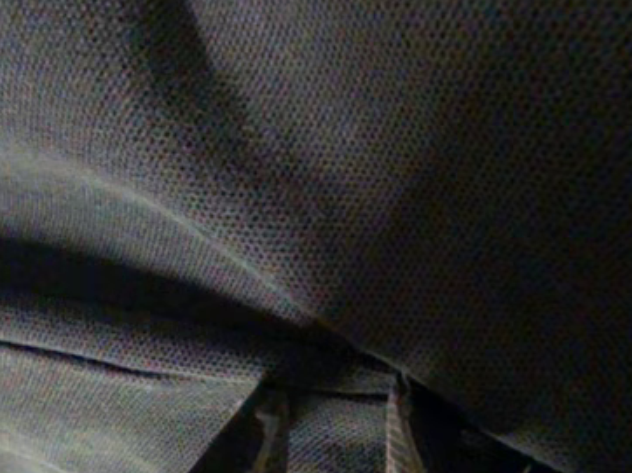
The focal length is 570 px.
Q1. Please tell me the depth of the black fabric at (482, 147) as seen from the camera. Use cm. Round it.
A1. 7

Q2. need to line up on the black fabric at (482, 147), how much each way
Use cm. Round it. Use signs: + is right and up.
A2. (2, 5)

